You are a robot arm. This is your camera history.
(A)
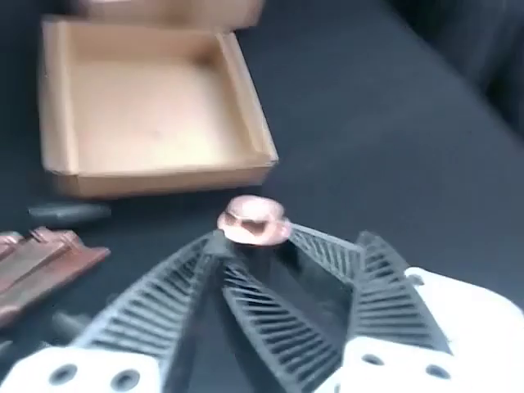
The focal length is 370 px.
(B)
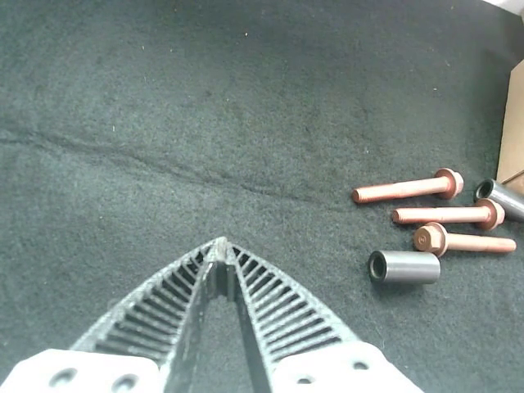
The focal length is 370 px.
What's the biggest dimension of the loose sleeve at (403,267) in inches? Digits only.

1.4

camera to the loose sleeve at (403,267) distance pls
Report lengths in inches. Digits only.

7.5

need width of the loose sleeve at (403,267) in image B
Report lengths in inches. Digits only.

0.6

